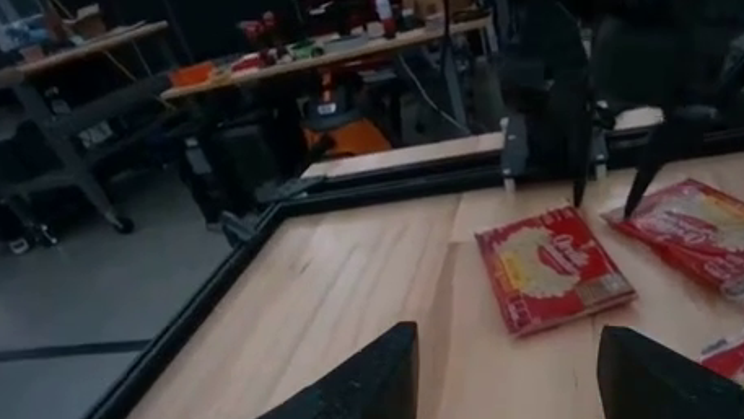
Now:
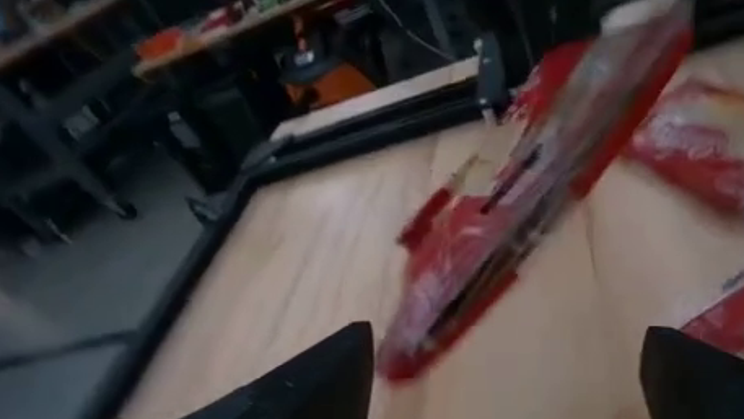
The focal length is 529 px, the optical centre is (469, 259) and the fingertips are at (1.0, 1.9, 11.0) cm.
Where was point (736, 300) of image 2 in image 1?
[713, 362]
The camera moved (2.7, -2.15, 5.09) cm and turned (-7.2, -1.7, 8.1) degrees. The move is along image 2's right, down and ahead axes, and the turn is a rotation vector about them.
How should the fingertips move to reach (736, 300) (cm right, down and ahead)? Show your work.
In image 1: (713, 362)
Lens distortion: small
Corrected for the turn = (713, 362) rotated by (7.2, 1.7, -8.1) degrees = (737, 259)
Shift in y = 259 − 300 = -41 px
Pixels from centre = 259 − 259 = 0 px
Depth = (focal length × move down − pixels from centre × move ahead) / shift = (529 × (-2.15) − 0 × 5.09) / (-41) = (-1137.35 − 0) / (-41) = -1137.35 / (-41) = 27.7 cm
Right of the camera ≈ 14.1 cm
Down from the camera ≈ 2.2 cm
Offset = (right, down, depth) − fingertips = (14.1, 2.2, 27.7) − (1.0, 1.9, 11.0) = (13.1, 0.3, 16.7) cm
Is that point where the fingertips would close? no
